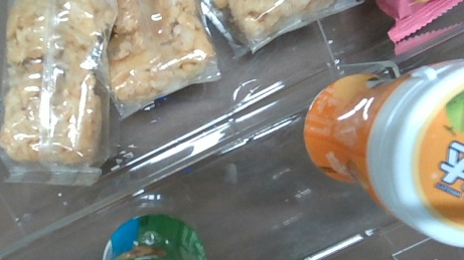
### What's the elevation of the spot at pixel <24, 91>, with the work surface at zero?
It's 5.2 centimeters up.

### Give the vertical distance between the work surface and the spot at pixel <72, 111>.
Its height is 6.1 centimeters.

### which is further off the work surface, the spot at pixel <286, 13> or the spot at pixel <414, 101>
It's the spot at pixel <414, 101>.

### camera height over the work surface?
It's 27.5 centimeters up.

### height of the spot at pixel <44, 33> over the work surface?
It's 5.3 centimeters up.

